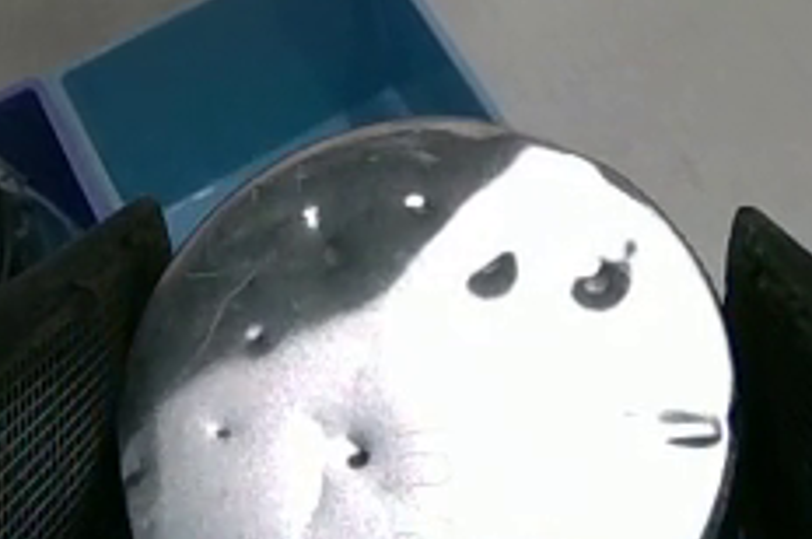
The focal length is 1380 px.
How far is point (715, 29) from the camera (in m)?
0.358
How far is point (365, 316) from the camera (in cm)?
12.5
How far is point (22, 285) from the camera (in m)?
0.116
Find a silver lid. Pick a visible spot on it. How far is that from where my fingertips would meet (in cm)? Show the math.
Where the fingertips would meet: pixel (446, 240), depth ≈ 14.9 cm
Silver lid: pixel (428, 449), depth ≈ 11.9 cm
Ahead = object depth − fingertip depth = 11.9 − 14.9 = -3.0 cm
Right of the fingertips ≈ 0.0 cm
Down from the fingertips ≈ 1.5 cm
Distance = √(ahead² + right² + down²) = √((-3.0)² + 0.0² + 1.5²) = 3.4 cm
